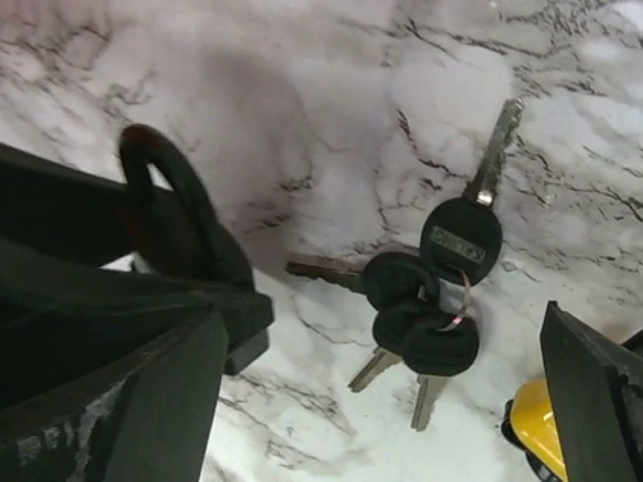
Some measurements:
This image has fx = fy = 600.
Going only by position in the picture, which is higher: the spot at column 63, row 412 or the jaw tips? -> The jaw tips.
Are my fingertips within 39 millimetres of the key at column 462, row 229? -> Nope.
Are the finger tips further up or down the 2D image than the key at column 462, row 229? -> Down.
